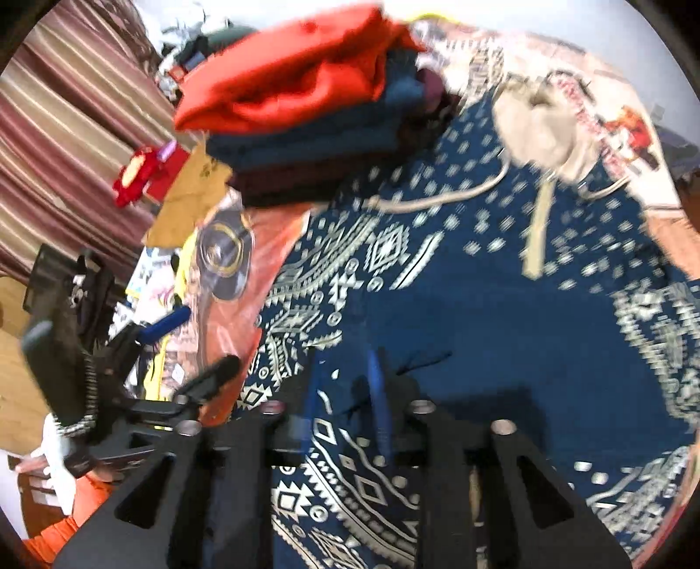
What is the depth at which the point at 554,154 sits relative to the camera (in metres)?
0.178

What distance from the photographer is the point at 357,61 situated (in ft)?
0.522

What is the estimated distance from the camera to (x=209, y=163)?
0.615m

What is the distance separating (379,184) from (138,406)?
26.5 centimetres

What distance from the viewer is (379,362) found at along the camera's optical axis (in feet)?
0.349

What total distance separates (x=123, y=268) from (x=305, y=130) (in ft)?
5.422

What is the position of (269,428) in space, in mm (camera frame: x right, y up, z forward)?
(-21, -41, 70)

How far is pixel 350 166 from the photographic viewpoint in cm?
26.7

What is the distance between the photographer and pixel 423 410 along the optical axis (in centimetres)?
7.5

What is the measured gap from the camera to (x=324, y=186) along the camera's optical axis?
0.290 m

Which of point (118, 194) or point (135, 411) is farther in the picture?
point (118, 194)

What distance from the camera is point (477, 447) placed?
60 mm

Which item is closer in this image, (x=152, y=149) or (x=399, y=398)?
(x=399, y=398)

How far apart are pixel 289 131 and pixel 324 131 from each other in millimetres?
36

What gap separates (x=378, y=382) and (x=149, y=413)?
0.379ft

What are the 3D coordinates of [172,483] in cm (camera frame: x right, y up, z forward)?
(-4.0, -4.6, 4.2)

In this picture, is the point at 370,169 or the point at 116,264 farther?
the point at 116,264

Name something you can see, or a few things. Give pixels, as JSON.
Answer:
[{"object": "hoodie", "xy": [503, 315]}]
